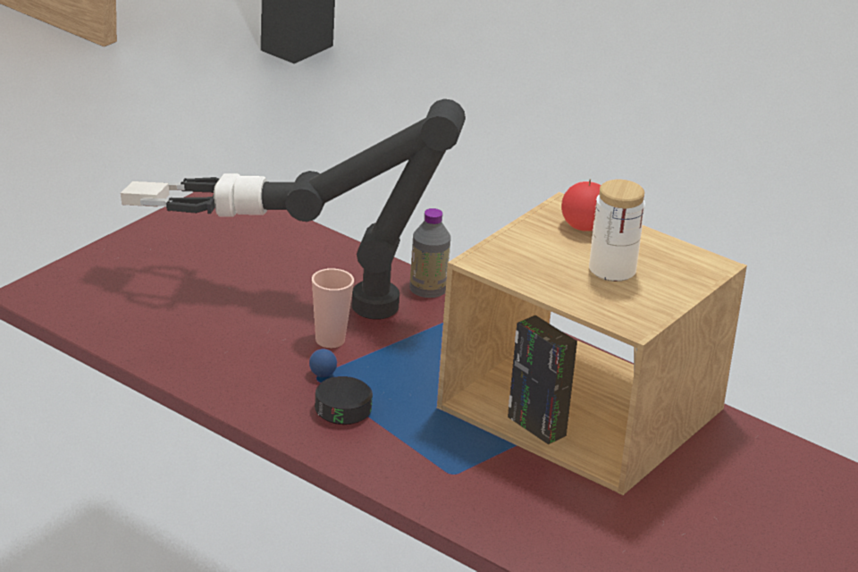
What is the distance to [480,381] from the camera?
3.098 meters

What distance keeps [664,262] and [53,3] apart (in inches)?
135.72

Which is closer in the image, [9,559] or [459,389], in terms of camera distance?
[459,389]

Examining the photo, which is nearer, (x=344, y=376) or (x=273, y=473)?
(x=344, y=376)

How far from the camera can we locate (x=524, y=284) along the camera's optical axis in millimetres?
2874

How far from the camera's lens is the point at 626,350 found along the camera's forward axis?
4668mm

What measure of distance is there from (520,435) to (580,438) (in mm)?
88

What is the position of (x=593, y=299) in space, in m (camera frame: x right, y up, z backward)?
(0.231, -0.019, -2.850)

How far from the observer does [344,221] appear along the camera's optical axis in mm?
5111

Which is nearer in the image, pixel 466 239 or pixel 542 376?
pixel 542 376

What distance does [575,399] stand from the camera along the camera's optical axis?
307.1 cm

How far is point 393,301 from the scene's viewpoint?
127.67 inches

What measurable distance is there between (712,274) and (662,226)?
2.271 metres

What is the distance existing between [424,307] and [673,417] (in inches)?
20.87

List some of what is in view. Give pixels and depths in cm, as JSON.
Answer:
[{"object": "can", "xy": [343, 400], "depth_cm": 298.2}, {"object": "ball", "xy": [323, 363], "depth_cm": 306.9}]

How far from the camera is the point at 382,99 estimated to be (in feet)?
18.796

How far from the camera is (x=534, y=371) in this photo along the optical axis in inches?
115.59

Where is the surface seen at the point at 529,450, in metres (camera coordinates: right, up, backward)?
(0.147, -0.240, -2.962)
